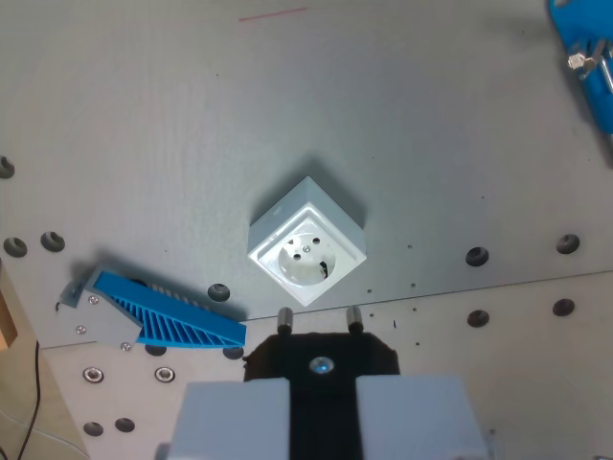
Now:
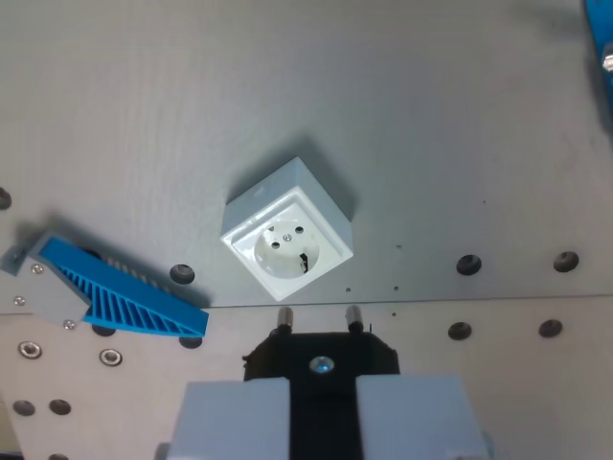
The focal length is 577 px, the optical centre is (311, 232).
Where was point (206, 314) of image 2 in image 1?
[244, 327]
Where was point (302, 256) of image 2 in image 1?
[321, 264]
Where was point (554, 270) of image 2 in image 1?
[558, 253]
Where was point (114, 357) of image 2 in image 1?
[168, 374]
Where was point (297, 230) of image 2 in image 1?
[314, 241]
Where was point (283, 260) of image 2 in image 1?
[305, 269]
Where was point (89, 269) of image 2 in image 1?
[137, 296]
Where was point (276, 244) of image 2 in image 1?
[297, 256]
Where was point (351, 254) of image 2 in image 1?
[364, 257]
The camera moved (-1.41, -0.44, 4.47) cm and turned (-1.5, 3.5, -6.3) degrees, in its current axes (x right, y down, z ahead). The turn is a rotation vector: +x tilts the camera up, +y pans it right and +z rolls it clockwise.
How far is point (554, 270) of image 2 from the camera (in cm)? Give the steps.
In image 1: (558, 253)
Lens distortion: small
With the camera's turn undone = (558, 253) rotated by (1.5, -3.5, 6.3) degrees = (514, 262)
Parallax in x = 514 - 554 = -40 px
Pixels from centre = 514 - 311 = 203 px
Depth = (focal length * move right - pixels from centre * move ahead) / parallax = (577 * (-1.41) - 203 * 4.47) / (-40) = (-813.57 - 907.41) / (-40) = -1720.98 / (-40) = 43.0 cm
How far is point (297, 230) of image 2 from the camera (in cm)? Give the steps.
In image 1: (314, 241)
Lens distortion: small
With the camera's turn undone = (314, 241) rotated by (1.5, -3.5, 6.3) degrees = (279, 224)
Parallax in x = 279 - 297 = -18 px
Pixels from centre = 279 - 311 = -32 px
Depth = (focal length * move right - pixels from centre * move ahead) / parallax = (577 * (-1.41) - (-32) * 4.47) / (-18) = (-813.57 - (-143.04)) / (-18) = -670.53 / (-18) = 37.3 cm
